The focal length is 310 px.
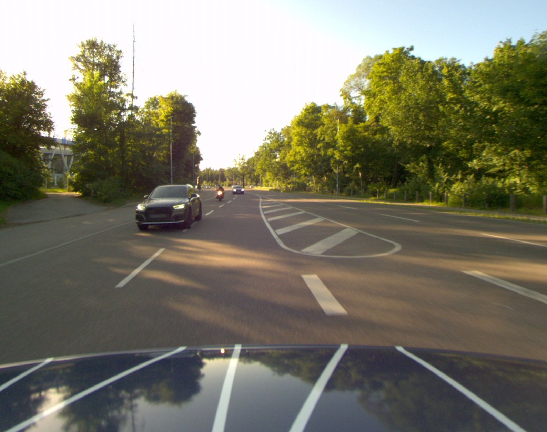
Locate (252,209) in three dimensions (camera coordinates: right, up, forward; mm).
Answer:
(-1477, 423, 20217)

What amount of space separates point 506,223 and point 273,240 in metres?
8.84

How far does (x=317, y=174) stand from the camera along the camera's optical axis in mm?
54500

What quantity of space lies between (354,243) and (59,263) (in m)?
7.46

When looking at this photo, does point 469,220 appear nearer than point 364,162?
Yes

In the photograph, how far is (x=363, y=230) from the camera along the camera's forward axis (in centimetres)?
1108

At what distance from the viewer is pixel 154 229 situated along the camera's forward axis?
39.6ft

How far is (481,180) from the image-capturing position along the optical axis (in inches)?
972

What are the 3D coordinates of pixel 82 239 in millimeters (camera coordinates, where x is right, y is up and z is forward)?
(-6447, -783, 9968)

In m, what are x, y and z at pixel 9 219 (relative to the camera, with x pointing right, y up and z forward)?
(-13.95, -0.23, 15.11)

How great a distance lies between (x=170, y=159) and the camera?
43656mm

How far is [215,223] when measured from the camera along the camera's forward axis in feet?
44.4

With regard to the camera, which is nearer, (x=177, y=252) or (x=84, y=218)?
(x=177, y=252)

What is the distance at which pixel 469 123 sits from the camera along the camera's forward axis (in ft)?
69.0

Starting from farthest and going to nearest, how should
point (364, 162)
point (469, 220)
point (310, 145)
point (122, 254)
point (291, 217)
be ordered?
point (310, 145)
point (364, 162)
point (291, 217)
point (469, 220)
point (122, 254)

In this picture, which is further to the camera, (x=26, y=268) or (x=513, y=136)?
(x=513, y=136)

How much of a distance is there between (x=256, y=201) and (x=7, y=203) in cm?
1894

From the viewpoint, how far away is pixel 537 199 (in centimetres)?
1709

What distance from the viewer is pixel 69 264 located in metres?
6.77

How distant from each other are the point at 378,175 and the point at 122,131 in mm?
32864

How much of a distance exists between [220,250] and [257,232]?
3.13 metres

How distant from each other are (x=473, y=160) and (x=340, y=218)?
15981 millimetres

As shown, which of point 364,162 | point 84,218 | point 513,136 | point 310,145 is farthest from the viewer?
point 310,145
